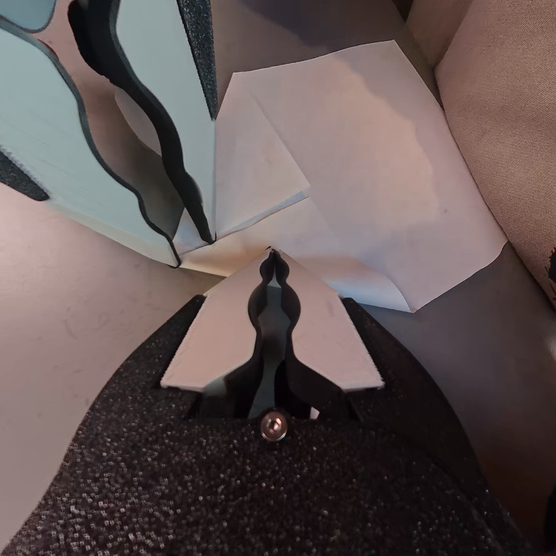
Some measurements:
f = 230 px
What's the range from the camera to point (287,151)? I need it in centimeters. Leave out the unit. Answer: 17.5
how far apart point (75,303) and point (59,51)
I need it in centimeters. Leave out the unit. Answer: 17.0
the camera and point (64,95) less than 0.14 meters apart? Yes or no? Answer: yes
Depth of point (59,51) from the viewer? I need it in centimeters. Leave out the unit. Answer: 15.4
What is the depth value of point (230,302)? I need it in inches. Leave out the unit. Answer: 3.7
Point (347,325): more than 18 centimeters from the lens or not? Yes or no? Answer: no
